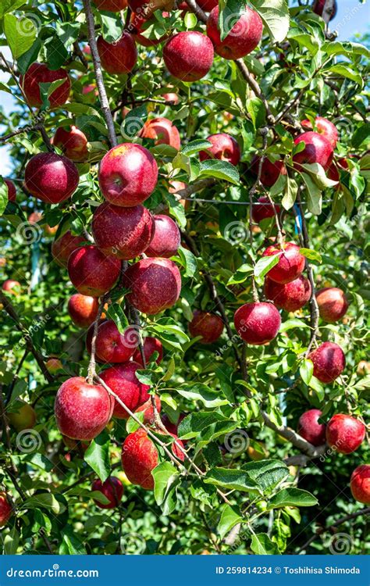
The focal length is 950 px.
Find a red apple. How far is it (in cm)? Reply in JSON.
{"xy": [82, 409], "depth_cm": 125.3}
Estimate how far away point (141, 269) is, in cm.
128.4
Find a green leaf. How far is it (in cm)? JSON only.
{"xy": [232, 480], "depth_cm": 116.7}
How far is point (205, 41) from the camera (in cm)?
143.7
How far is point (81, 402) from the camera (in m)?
1.254
